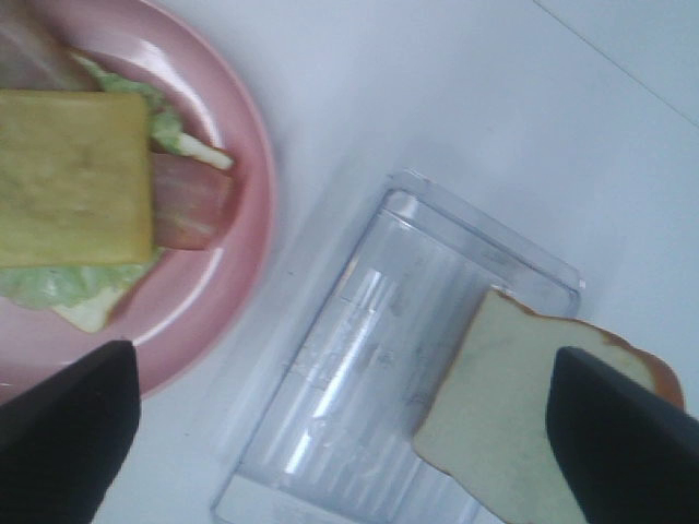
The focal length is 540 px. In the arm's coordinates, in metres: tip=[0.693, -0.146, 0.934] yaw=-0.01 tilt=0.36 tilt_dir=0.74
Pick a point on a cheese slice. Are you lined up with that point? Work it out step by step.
Cheese slice: pixel (73, 147)
Going straight down, the gripper lands at: (258, 266)
Error right in the image ~ -0.081 m
Error up in the image ~ 0.057 m
Image right, in the arm's axes = (cos(yaw), sin(yaw)) = (cos(-0.01), sin(-0.01)) = (1.000, -0.010)
Image up, in the arm's axes = (-sin(yaw), cos(yaw)) = (0.010, 1.000)
Move = error right * image right + error up * image up = -0.081 * (1.000, -0.010) + 0.057 * (0.010, 1.000) = (-0.080, 0.058) m
Goal = tip + move = (0.693, -0.146) + (-0.080, 0.058) = (0.613, -0.088) m
Distance to move = sqrt((-0.080)**2 + 0.058**2) = 0.099 m
Lined up (within 0.02 m)? 0.099 >= 0.02, so no
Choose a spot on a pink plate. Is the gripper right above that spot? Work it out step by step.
Pink plate: pixel (192, 295)
Going straight down, the gripper lands at: (258, 266)
Error right in the image ~ -0.032 m
Error up in the image ~ -0.018 m
Image right, in the arm's axes = (cos(yaw), sin(yaw)) = (cos(-0.01), sin(-0.01)) = (1.000, -0.010)
Image up, in the arm's axes = (-sin(yaw), cos(yaw)) = (0.010, 1.000)
Move = error right * image right + error up * image up = -0.032 * (1.000, -0.010) + (-0.018) * (0.010, 1.000) = (-0.032, -0.018) m
Goal = tip + move = (0.693, -0.146) + (-0.032, -0.018) = (0.661, -0.164) m
Distance to move = sqrt((-0.032)**2 + (-0.018)**2) = 0.037 m
Lined up (within 0.02 m)? 0.037 >= 0.02, so no
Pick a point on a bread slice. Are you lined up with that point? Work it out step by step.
Bread slice: pixel (482, 433)
Going straight down, the gripper lands at: (258, 266)
Error right in the image ~ 0.111 m
Error up in the image ~ -0.088 m
Image right, in the arm's axes = (cos(yaw), sin(yaw)) = (cos(-0.01), sin(-0.01)) = (1.000, -0.010)
Image up, in the arm's axes = (-sin(yaw), cos(yaw)) = (0.010, 1.000)
Move = error right * image right + error up * image up = 0.111 * (1.000, -0.010) + (-0.088) * (0.010, 1.000) = (0.110, -0.089) m
Goal = tip + move = (0.693, -0.146) + (0.110, -0.089) = (0.803, -0.235) m
Distance to move = sqrt(0.110**2 + (-0.089)**2) = 0.141 m
Lined up (within 0.02 m)? 0.141 >= 0.02, so no
